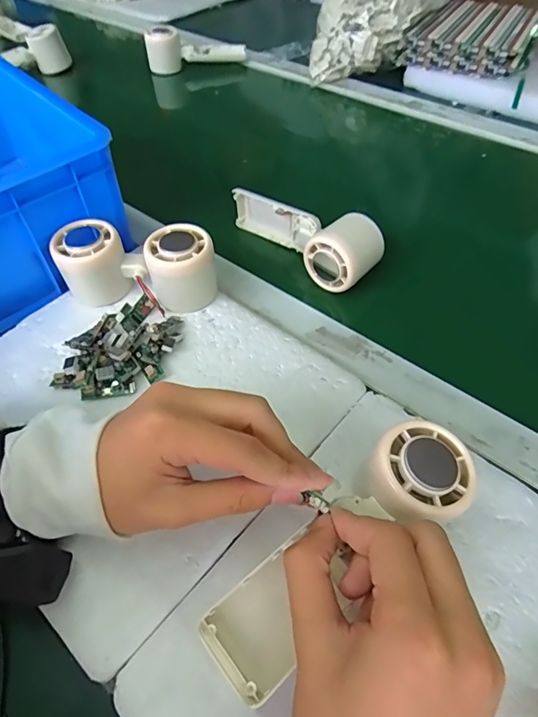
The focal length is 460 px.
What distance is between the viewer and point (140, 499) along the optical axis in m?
0.227

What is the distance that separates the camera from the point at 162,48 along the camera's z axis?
29.32 inches

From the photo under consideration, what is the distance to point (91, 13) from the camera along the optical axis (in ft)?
3.250

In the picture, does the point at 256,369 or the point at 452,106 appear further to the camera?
the point at 452,106

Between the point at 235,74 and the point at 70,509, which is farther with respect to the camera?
the point at 235,74

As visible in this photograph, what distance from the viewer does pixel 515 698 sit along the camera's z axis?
0.758ft

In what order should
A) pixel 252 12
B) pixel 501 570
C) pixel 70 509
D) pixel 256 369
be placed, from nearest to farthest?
1. pixel 70 509
2. pixel 501 570
3. pixel 256 369
4. pixel 252 12

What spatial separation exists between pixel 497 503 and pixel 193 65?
0.804 metres

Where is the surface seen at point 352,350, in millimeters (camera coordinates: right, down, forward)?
(71, -7, 386)

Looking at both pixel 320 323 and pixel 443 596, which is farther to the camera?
pixel 320 323

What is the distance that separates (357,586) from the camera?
210 mm

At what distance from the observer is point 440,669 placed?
0.160 meters

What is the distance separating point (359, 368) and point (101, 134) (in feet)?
0.932

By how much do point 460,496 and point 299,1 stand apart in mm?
1207

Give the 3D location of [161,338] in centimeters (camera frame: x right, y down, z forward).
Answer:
(-8.6, -1.6, 36.8)

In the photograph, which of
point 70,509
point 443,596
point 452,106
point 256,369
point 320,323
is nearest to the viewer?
point 443,596

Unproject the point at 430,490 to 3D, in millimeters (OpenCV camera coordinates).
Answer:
(85, 69, 241)

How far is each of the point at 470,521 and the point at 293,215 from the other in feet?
1.002

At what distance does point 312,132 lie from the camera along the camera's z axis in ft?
3.997

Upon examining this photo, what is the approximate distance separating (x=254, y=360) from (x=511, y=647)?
0.242m

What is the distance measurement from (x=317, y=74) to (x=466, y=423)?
0.606 m

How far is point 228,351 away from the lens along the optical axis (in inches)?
14.74

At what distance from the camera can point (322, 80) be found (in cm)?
70.3
